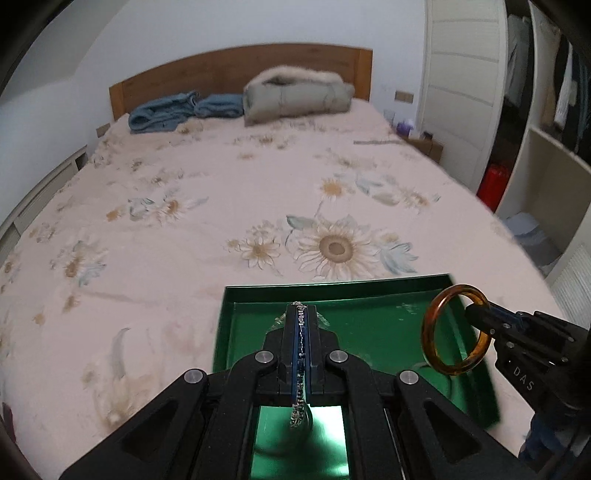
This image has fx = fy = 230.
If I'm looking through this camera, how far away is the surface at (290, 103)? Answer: approx. 87.8 cm
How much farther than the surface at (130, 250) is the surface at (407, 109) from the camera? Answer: approx. 103.7 cm
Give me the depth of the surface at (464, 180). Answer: approx. 113.0 cm
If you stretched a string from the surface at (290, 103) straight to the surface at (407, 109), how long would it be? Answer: approx. 110.0 cm
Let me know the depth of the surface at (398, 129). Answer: approx. 129.1 cm
